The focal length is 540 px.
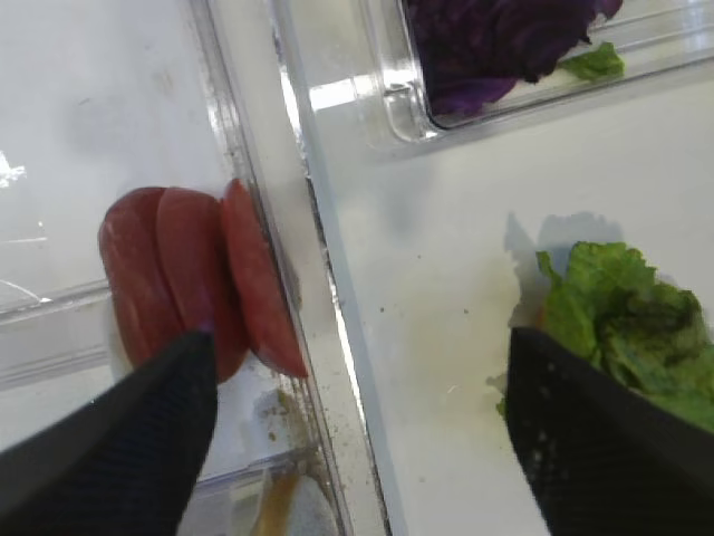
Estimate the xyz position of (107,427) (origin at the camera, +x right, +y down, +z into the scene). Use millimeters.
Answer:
(-36, 27, 79)

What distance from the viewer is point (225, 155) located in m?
0.243

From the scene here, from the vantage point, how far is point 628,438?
7.4 cm

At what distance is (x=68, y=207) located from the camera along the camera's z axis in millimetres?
240

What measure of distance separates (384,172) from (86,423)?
0.617 ft

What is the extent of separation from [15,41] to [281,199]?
128 mm

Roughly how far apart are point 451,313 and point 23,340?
0.636 ft

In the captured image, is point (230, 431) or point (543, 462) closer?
point (543, 462)

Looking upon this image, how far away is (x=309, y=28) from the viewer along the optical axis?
241mm

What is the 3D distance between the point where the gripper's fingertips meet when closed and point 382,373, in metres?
0.146

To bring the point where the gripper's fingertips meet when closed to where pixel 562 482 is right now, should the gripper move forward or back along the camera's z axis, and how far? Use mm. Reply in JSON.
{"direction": "back", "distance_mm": 27}

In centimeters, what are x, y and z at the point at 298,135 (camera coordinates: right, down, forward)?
(-2.7, -4.8, 24.5)

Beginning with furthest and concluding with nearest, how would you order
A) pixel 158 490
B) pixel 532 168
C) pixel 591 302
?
pixel 532 168 → pixel 591 302 → pixel 158 490

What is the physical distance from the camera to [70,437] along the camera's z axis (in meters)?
0.076

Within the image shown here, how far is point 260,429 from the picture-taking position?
0.261m

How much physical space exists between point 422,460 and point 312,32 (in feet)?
0.682

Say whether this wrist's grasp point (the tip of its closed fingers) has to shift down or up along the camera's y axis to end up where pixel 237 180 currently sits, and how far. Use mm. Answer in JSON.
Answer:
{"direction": "up", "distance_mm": 52}

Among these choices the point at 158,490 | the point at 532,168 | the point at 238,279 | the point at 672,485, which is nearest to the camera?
the point at 672,485

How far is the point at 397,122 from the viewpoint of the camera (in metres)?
0.206

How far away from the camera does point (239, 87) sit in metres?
0.241

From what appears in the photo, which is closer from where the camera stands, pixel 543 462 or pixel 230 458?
pixel 543 462

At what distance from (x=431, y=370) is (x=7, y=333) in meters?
0.193

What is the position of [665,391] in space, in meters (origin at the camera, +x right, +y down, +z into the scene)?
(0.125, 0.061, 0.224)

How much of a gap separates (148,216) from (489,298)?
0.158 metres

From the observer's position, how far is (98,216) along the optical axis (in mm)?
241

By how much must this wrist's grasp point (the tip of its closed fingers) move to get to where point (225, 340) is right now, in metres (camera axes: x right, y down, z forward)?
(-0.048, 0.007, 0.074)
